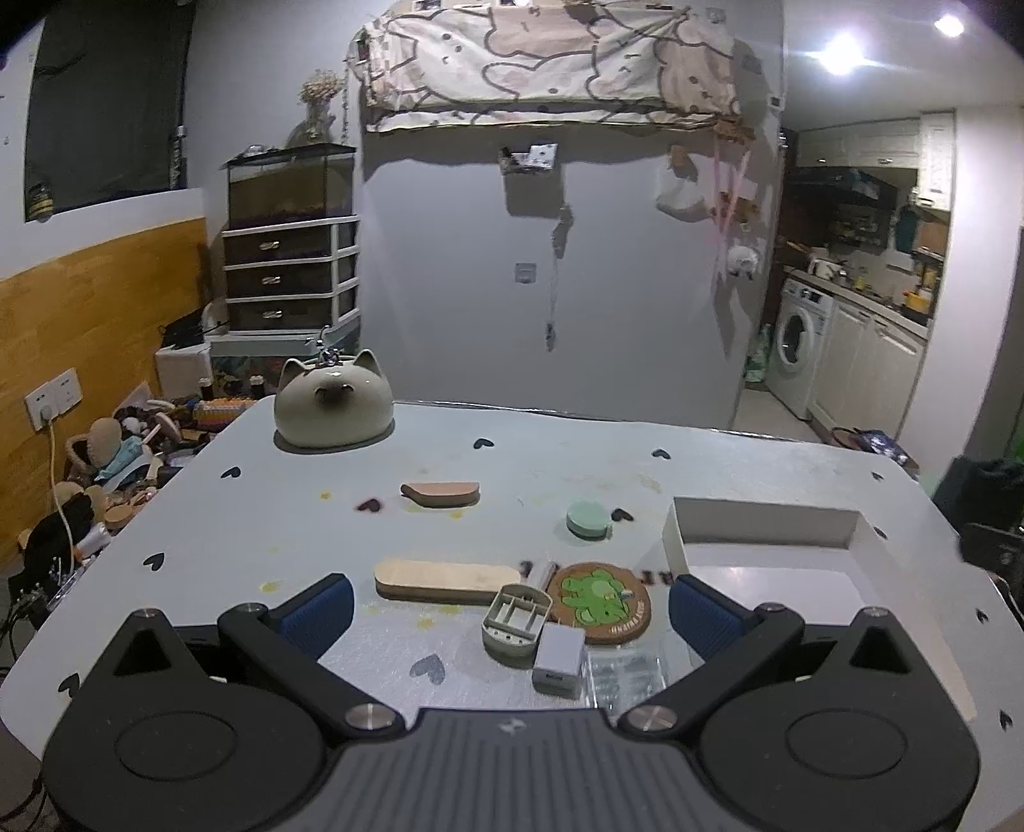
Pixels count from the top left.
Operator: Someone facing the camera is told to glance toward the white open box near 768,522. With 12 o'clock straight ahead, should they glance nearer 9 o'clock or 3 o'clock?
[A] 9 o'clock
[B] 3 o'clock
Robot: [A]
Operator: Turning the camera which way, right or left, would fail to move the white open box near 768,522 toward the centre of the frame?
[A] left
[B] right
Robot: [A]
